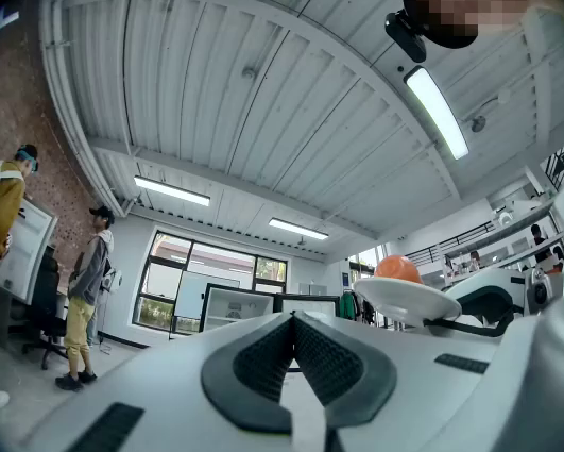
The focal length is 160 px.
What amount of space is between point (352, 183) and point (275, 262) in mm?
3093

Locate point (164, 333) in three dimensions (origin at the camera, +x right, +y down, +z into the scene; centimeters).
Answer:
(-249.0, 218.1, 252.0)

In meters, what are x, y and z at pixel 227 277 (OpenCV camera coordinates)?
(-1.388, 1.285, 3.865)

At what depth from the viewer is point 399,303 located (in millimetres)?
119

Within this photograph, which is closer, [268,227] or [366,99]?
[366,99]

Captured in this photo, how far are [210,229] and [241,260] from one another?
3.754ft

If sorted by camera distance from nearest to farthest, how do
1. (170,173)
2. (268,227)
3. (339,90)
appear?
(339,90) → (170,173) → (268,227)

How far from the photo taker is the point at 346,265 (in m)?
5.44

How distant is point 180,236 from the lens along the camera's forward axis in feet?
12.03

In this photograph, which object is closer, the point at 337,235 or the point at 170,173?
the point at 170,173

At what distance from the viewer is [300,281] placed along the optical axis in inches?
171.70

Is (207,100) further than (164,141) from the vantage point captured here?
No

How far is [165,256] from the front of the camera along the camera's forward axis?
3.35m

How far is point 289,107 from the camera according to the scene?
4.769ft

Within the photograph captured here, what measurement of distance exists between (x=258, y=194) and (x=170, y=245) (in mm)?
2779

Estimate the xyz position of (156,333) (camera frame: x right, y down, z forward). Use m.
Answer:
(-2.611, 2.147, 2.428)

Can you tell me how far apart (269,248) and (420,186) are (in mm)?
3618

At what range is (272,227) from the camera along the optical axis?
11.874ft

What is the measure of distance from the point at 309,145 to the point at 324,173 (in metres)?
0.51

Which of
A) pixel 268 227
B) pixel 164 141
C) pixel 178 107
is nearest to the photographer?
pixel 178 107

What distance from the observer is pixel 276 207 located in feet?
9.76

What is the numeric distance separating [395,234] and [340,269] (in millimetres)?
2581

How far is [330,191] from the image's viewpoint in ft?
8.14
